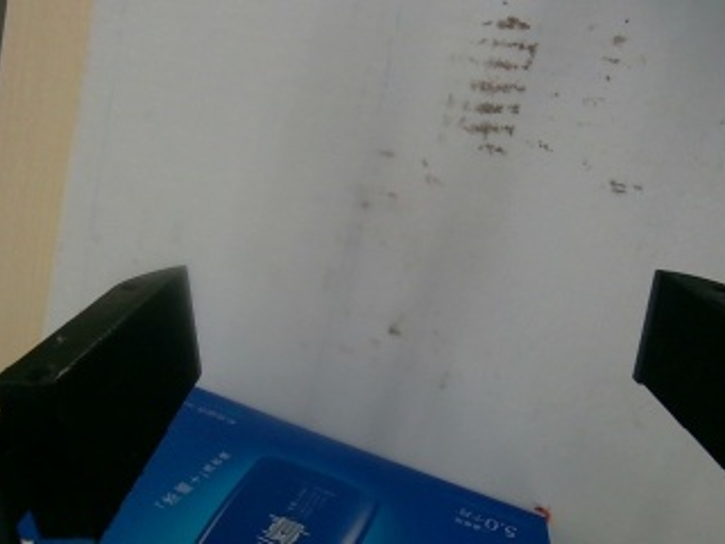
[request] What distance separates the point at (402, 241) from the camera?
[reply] roughly 28.5 centimeters
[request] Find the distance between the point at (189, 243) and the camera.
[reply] roughly 31.9 centimeters
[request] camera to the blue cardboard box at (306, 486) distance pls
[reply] roughly 25.0 centimeters
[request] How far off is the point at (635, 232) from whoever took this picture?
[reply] roughly 25.6 centimeters
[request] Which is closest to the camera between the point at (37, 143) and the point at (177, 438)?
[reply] the point at (177, 438)
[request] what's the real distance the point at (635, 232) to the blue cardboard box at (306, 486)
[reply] roughly 21.5 centimeters
